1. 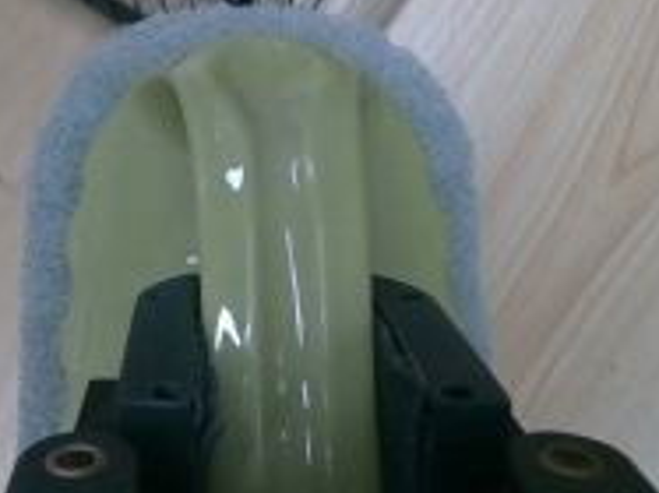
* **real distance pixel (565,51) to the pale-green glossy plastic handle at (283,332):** 7.9 in
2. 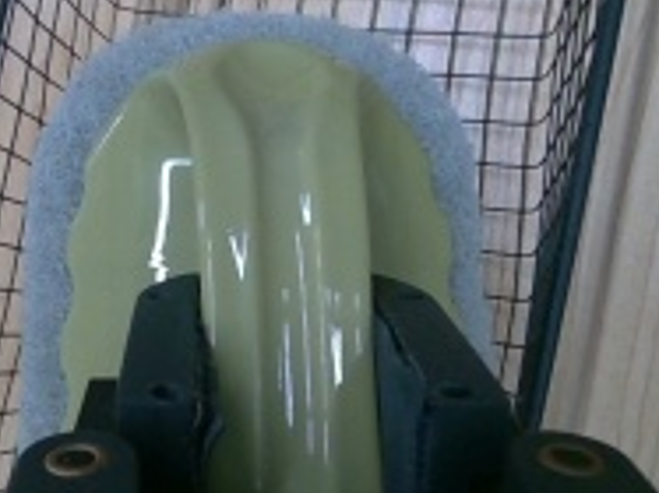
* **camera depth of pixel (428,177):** 6.3 in
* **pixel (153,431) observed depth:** 2.9 in
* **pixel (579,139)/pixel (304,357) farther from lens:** Pixel (579,139)
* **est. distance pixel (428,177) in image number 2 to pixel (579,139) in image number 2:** 1.1 in
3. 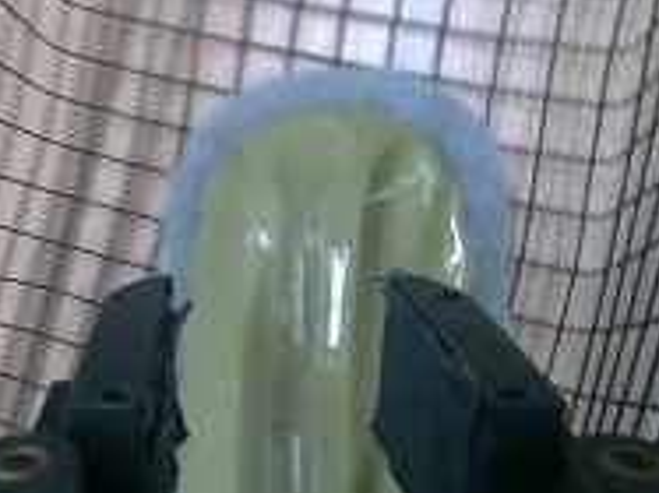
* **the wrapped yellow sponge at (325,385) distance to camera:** 5.9 in
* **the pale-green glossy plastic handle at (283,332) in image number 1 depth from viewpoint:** 3.5 in
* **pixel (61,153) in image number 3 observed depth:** 8.2 in
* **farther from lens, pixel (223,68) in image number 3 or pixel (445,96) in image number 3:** Pixel (223,68) in image number 3
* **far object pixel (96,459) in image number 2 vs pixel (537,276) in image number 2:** Pixel (537,276) in image number 2
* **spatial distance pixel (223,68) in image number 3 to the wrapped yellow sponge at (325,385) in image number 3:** 3.8 in
